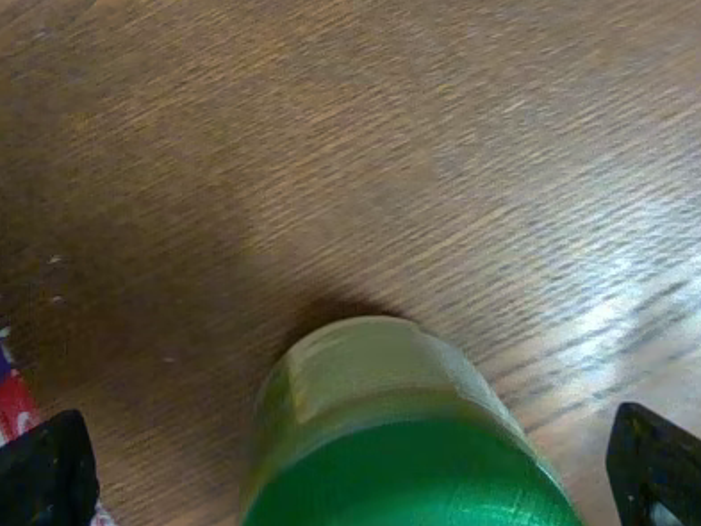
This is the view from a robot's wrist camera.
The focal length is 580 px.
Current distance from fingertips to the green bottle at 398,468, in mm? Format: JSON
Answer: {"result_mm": 13}
